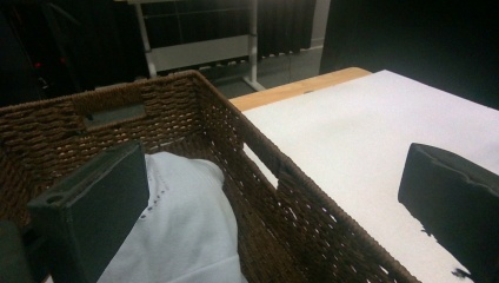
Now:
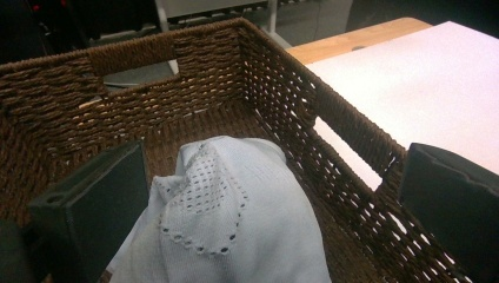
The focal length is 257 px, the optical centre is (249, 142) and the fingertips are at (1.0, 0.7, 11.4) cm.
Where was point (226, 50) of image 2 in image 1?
[184, 94]
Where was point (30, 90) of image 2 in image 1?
[23, 126]
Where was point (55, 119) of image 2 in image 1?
[41, 150]
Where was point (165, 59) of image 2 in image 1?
[133, 102]
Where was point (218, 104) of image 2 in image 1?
[180, 138]
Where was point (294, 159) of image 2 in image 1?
[238, 179]
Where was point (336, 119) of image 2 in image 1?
[249, 139]
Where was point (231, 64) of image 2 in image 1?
[189, 105]
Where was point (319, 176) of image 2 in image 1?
[250, 189]
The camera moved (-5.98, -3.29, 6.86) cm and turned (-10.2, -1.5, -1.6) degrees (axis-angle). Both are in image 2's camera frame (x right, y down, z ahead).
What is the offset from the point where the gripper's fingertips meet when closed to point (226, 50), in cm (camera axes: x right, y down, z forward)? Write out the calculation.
Same point in image 1: (184, 94)
Lens distortion: small
Without the rotation = (184, 94) rotated by (10.2, 1.5, 1.6) degrees = (190, 43)
Disparity in x = 190 - 226 = -36 px
Pixels from centre = 190 - 249 = -59 px
Depth = (focal length * move right - pixels from centre * move ahead) / disparity = (257 * (-5.98) - (-59) * 6.86) / (-36) = (-1536.86 - (-404.74)) / (-36) = -1132.12 / (-36) = 31.4 cm
Right of the camera = (x - centre x) * depth / focal length = (226 - 249) * 31.4 / 257 = -2.8 cm
Down from the camera = (y - centre y) * depth / focal length = (50 - 142) * 31.4 / 257 = -11.2 cm
From the fingertips = (right, down, depth) - fingertips = (-2.8, -11.2, 31.4) - (1.0, 0.7, 11.4) = (-3.8, -11.9, 20.0) cm
Between the fingers? no
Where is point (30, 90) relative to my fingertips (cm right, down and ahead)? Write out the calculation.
Same point in image 1: (23, 126)
Lens distortion: small
Without the rotation = (23, 126) rotated by (10.2, 1.5, 1.6) degrees = (29, 74)
Disparity in y = 74 - 90 = -16 px
Pixels from centre = 74 - 142 = -68 px
Depth = (focal length * move down - pixels from centre * move ahead) / disparity = (257 * (-3.29) - (-68) * 6.86) / (-16) = (-845.53 - (-466.48)) / (-16) = -379.05 / (-16) = 23.7 cm
Right of the camera ~ -20.5 cm
Down from the camera ~ -4.9 cm
From the fingertips = (right, down, depth) - fingertips = (-20.5, -4.9, 23.7) - (1.0, 0.7, 11.4) = (-21.5, -5.6, 12.3) cm
Between the fingers? no
